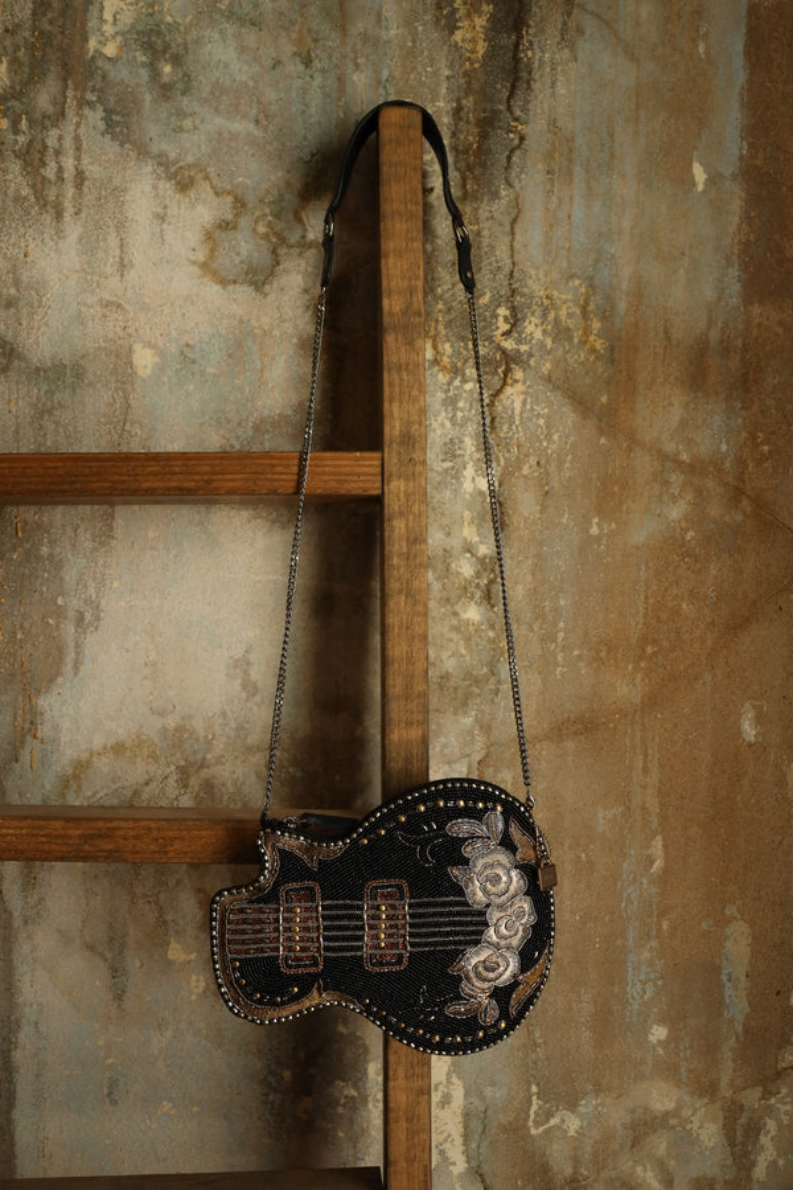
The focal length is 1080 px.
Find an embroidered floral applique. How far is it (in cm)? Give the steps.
Position in the image: (501, 916)
Opposite edges: (488, 1022), (490, 811)
Apparent size = √((490 − 488)² + (1022 − 811)²) = 211 px
Real size ≈ 15.4 cm
Distance from the camera = focal length × real size / apparent size = 1080 × 15.4 / 211 = 78.8 cm
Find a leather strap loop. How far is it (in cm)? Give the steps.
Position in the image: (444, 172)
Opposite edges: (356, 124), (472, 292)
Apparent size = √((472 − 356)² + (292 − 124)²) = 204 px
Real size ≈ 16.0 cm
Distance from the camera = focal length × real size / apparent size = 1080 × 16.0 / 204 = 84.7 cm
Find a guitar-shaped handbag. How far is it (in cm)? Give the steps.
Position in the image: (402, 865)
Opposite edges: (395, 1037), (422, 111)
Apparent size = √((422 − 395)² + (1037 − 111)²) = 926 px
Real size ≈ 67.2 cm
Distance from the camera = focal length × real size / apparent size = 1080 × 67.2 / 926 = 78.4 cm
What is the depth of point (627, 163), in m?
0.93
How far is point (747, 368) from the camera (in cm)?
93.8
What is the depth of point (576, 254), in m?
0.93
